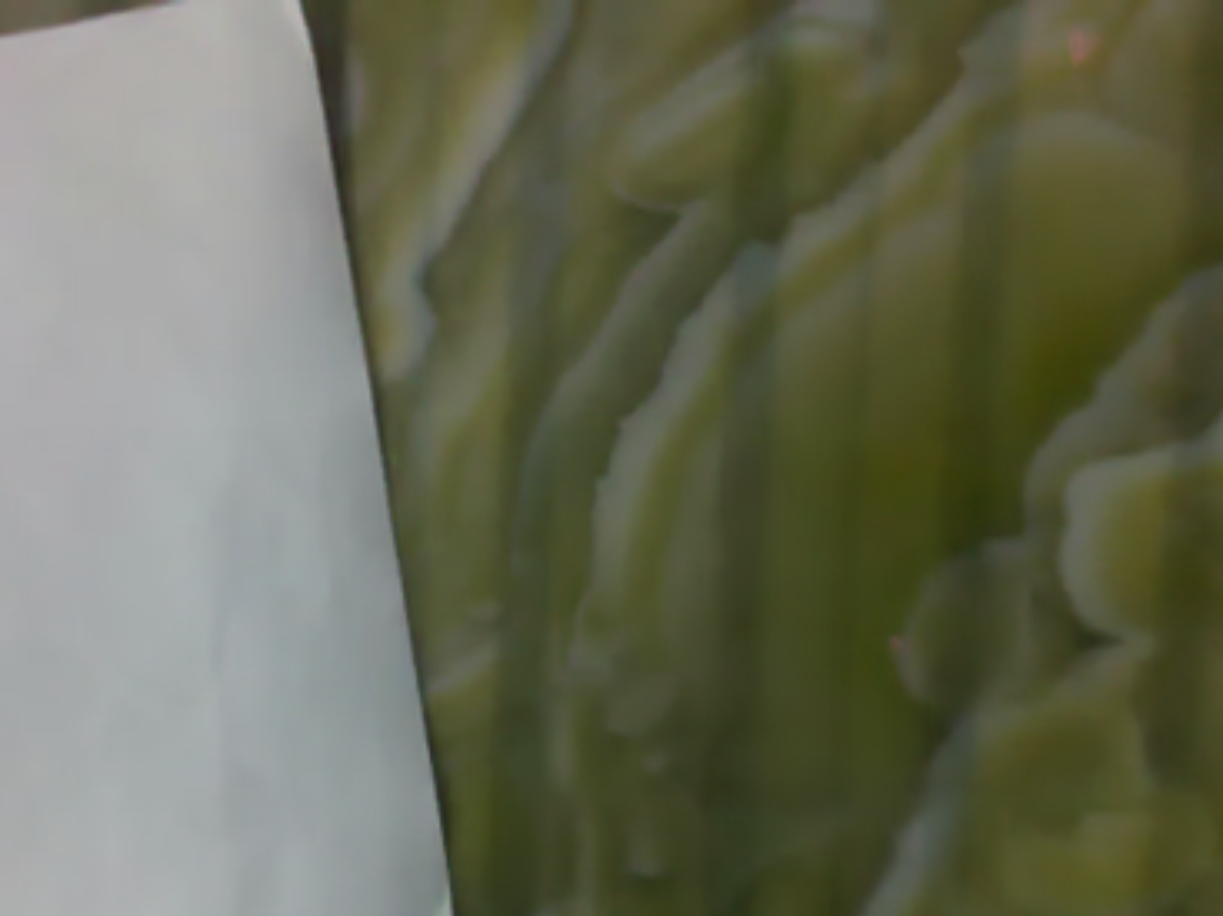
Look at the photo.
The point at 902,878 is 0 mm above the work surface.
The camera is 277 mm above the work surface.
